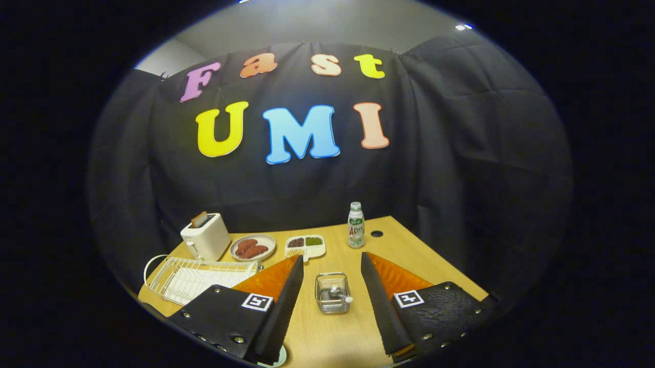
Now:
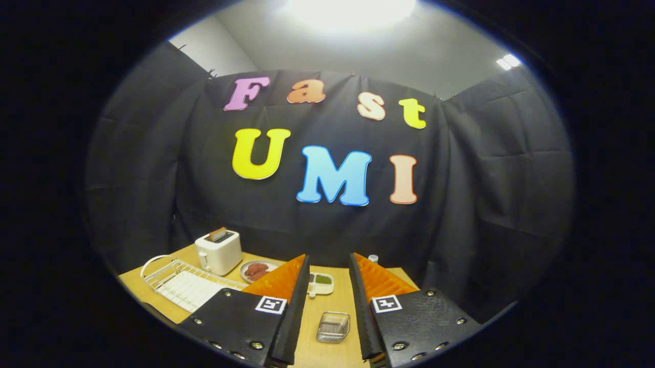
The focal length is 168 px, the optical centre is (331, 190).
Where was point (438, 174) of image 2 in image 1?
[406, 118]
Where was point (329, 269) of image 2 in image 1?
[318, 229]
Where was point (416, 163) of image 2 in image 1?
[381, 108]
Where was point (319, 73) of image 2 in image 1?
[269, 47]
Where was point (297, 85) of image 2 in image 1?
[248, 61]
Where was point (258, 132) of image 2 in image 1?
[216, 111]
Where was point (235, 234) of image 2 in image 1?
[216, 215]
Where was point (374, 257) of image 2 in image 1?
[358, 206]
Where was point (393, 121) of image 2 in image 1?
[350, 75]
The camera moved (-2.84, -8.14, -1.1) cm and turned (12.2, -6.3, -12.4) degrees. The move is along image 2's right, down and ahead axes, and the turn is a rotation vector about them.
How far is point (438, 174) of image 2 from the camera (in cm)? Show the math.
In image 1: (406, 118)
Lens distortion: too large to triangulate
Estimated depth: about 85.9 cm
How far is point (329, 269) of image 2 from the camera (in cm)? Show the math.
In image 1: (318, 229)
Lens distortion: too large to triangulate
Estimated depth: about 75.8 cm
